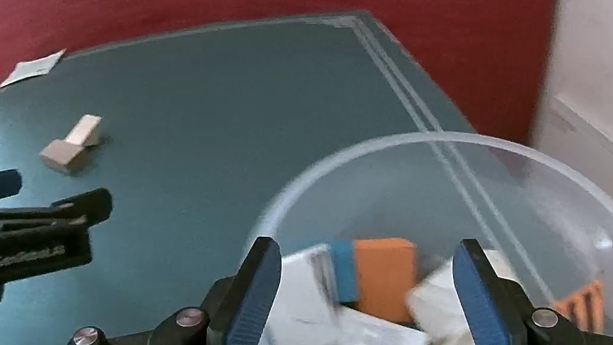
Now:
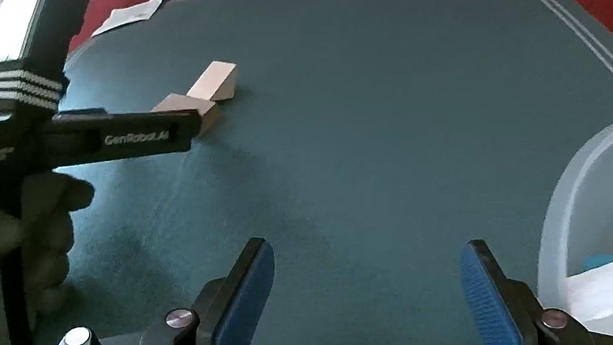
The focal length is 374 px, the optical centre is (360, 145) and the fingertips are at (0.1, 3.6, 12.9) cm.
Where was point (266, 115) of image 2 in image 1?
[122, 158]
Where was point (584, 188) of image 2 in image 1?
[307, 195]
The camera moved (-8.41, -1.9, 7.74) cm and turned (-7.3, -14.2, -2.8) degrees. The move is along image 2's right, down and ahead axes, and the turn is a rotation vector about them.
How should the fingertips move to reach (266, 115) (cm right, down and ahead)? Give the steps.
Match in image 1: (122, 158)
Lens distortion: too large to triangulate
Depth ≈ 28.3 cm
Right of the camera ≈ -7.3 cm
Down from the camera ≈ -2.4 cm
From the fingertips = (right, down, depth) - fingertips = (-7.3, -2.4, 28.3) - (0.1, 3.6, 12.9) = (-7.4, -6.0, 15.4) cm
Between the fingers? no
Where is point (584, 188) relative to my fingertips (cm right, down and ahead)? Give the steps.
Match in image 1: (307, 195)
Lens distortion: too large to triangulate
Depth ≈ 15.1 cm
Right of the camera ≈ 10.5 cm
Down from the camera ≈ 2.0 cm
From the fingertips = (right, down, depth) - fingertips = (10.5, 2.0, 15.1) - (0.1, 3.6, 12.9) = (10.4, -1.6, 2.2) cm
Between the fingers? no
